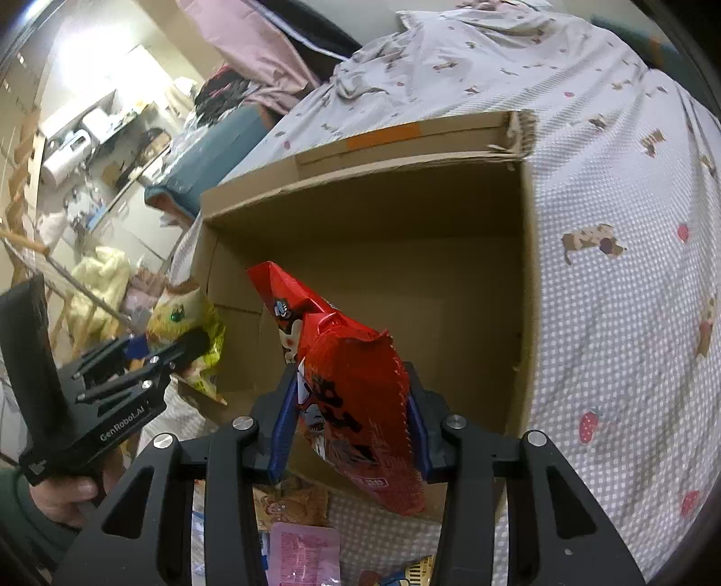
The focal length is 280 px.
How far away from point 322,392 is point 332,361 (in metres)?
0.01

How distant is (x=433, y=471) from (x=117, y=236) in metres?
2.69

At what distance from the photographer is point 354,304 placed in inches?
10.14

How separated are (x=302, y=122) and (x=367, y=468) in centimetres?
76.8

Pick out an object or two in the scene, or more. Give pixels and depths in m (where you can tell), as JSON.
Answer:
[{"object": "box", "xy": [428, 300], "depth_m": 0.221}, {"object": "red snack bag", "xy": [352, 388], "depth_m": 0.074}, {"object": "patterned white cover", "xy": [631, 316]}]

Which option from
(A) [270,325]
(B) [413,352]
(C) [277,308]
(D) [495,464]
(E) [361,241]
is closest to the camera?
(D) [495,464]

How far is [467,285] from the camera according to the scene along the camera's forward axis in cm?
20.5

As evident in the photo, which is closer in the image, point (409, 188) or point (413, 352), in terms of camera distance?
point (409, 188)

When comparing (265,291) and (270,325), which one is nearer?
(265,291)

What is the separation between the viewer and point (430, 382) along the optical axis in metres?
0.20

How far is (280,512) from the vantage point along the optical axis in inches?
6.78

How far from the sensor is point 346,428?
0.08m

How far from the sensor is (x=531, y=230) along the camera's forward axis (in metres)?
0.10

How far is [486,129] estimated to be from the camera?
228 millimetres

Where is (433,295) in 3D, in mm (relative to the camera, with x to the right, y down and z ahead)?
(69, -4, 219)

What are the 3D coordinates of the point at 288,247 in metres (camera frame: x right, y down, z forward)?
(-0.067, -0.058, 0.302)

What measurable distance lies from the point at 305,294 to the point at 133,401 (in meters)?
0.11

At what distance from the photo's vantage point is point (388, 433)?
79 mm
